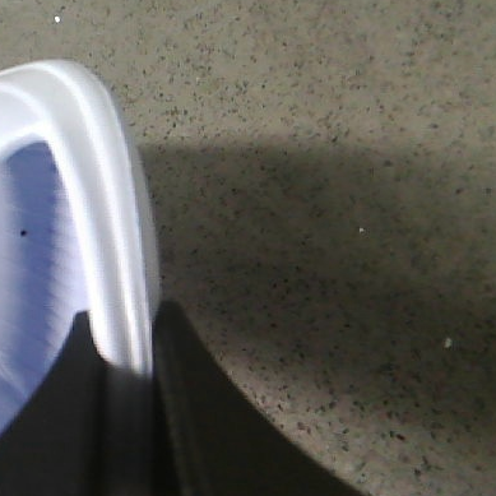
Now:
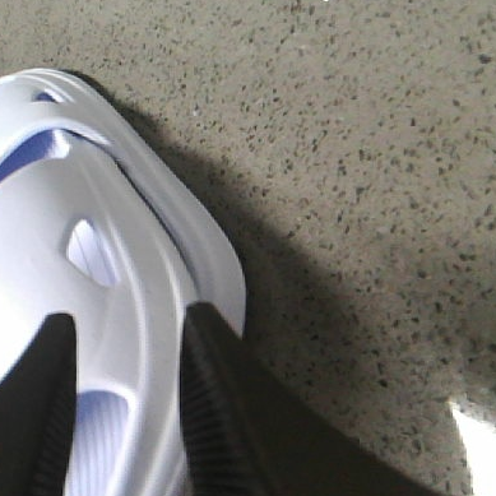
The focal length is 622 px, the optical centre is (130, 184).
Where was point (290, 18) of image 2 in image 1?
[171, 119]
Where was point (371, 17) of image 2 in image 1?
[226, 113]
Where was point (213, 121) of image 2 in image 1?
hidden
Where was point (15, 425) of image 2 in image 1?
on the gripper
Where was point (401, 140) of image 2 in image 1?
[257, 179]
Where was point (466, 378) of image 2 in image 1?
[321, 304]
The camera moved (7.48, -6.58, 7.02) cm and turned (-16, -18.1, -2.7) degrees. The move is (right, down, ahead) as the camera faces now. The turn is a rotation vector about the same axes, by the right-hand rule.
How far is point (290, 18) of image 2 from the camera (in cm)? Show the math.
Match in image 1: (171, 119)
Lens distortion: small
Without the rotation = (171, 119) rotated by (16, 18.1, 2.7) degrees = (401, -74)
Parallax in x = 401 - 290 = 111 px
Pixels from centre = 401 - 130 = 271 px
Depth = (focal length × move right - pixels from centre × move ahead) / parallax = (622 × 7.48 - 271 × 7.02) / 111 = (4652.56 - 1902.42) / 111 = 2750.14 / 111 = 24.8 cm
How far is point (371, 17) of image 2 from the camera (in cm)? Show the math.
Match in image 1: (226, 113)
Lens distortion: small
Without the rotation = (226, 113) rotated by (16, 18.1, 2.7) degrees = (473, -84)
Parallax in x = 473 - 371 = 102 px
Pixels from centre = 473 - 130 = 343 px
Depth = (focal length × move right - pixels from centre × move ahead) / parallax = (622 × 7.48 - 343 × 7.02) / 102 = (4652.56 - 2407.86) / 102 = 2244.7 / 102 = 22.0 cm
